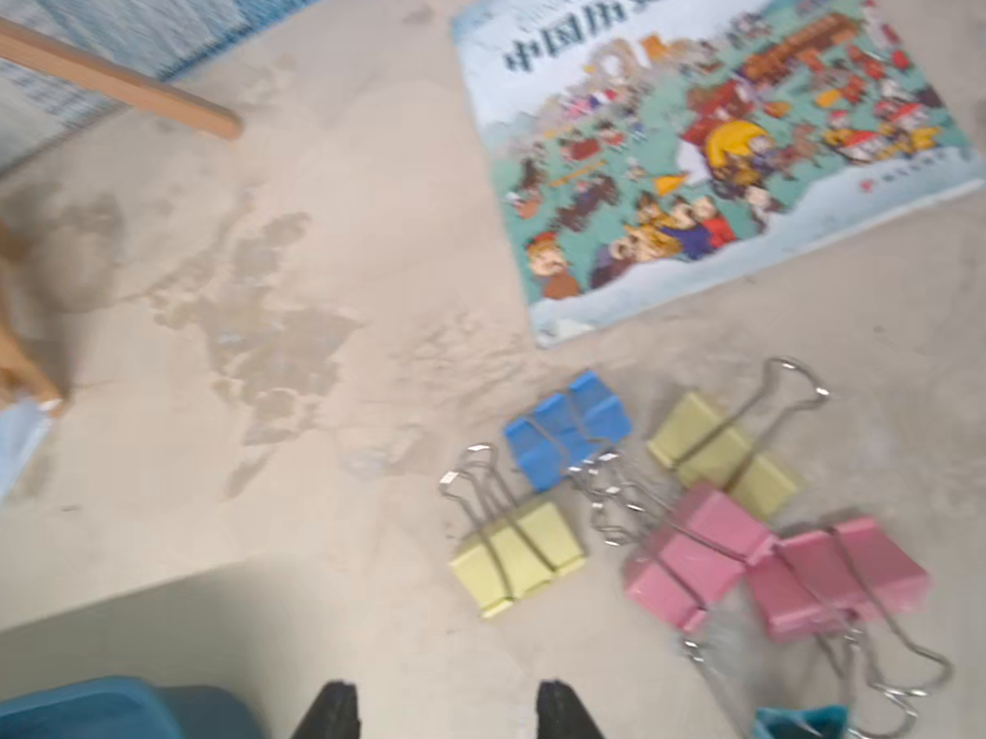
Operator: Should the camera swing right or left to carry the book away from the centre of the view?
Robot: Left
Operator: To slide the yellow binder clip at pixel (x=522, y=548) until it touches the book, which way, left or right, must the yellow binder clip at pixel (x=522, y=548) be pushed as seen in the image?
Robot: Right
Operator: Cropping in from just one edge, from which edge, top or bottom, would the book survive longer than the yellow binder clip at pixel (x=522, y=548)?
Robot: Bottom
